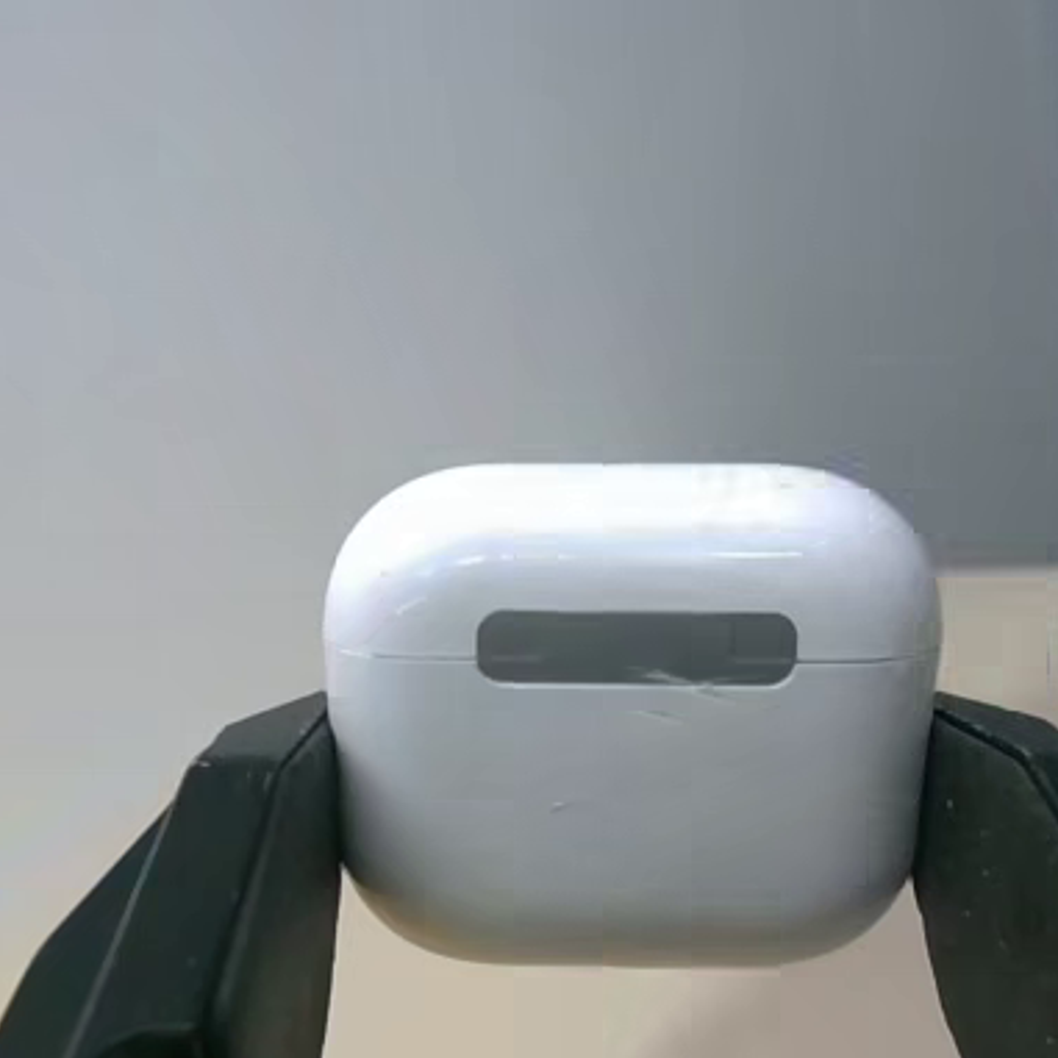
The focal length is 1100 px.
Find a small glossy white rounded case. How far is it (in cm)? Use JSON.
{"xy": [634, 692], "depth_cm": 8.4}
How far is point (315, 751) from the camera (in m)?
0.086
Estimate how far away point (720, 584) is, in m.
0.082
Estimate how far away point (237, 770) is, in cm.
7.8
